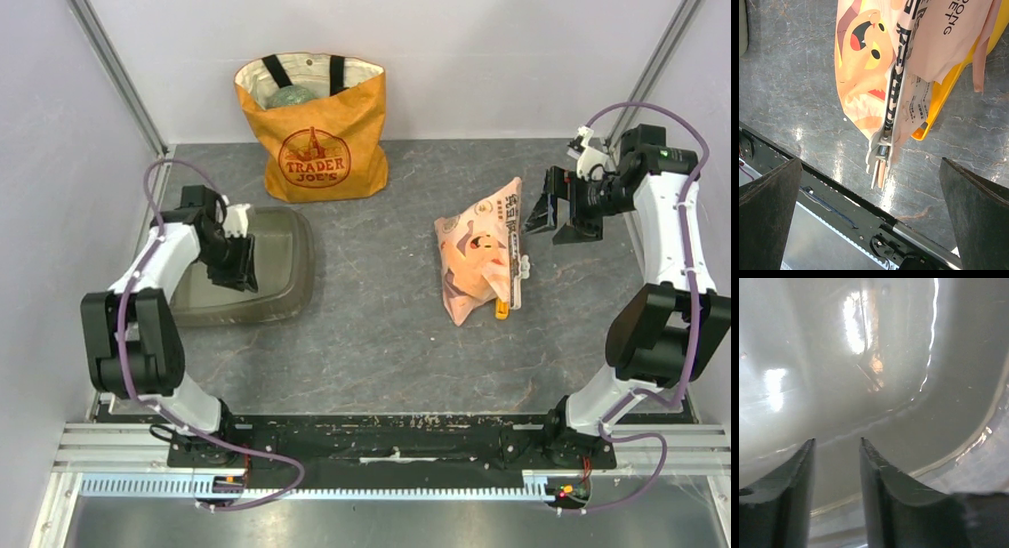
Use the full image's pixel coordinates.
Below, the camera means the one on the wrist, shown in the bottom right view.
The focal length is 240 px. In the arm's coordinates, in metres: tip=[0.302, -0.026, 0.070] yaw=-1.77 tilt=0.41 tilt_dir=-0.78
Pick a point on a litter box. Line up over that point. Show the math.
Litter box: at (739, 363)
Going straight down, the gripper lands at: (819, 395)
Offset right in the picture ≈ -0.059 m
Offset up in the picture ≈ 0.033 m
Picture right, in the arm's axes = (cos(yaw), sin(yaw)) = (cos(-1.77), sin(-1.77)) = (-0.198, -0.980)
Picture up, in the arm's axes = (-sin(yaw), cos(yaw)) = (0.980, -0.198)
Move = offset right · picture right + offset up · picture up = -0.059 · (-0.198, -0.980) + 0.033 · (0.980, -0.198) = (0.044, 0.051) m
New position = tip + move = (0.302, -0.026) + (0.044, 0.051) = (0.346, 0.025) m
Length of the move = √(0.044² + 0.051²) = 0.067 m
Lined up already (within 0.02 m)? 0.067 ≥ 0.02, so no
